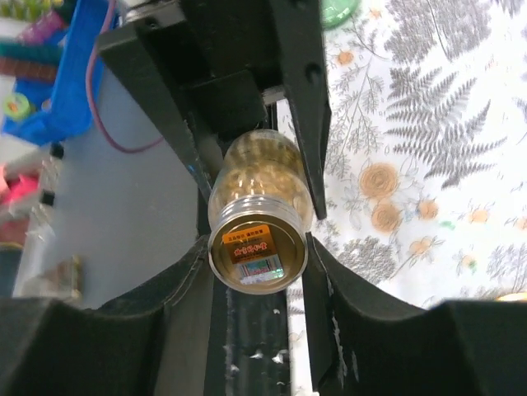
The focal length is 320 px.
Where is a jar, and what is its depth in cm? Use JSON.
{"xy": [260, 206], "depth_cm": 12.2}
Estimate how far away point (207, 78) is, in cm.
18.1
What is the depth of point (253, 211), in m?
0.12
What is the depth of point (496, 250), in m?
0.28
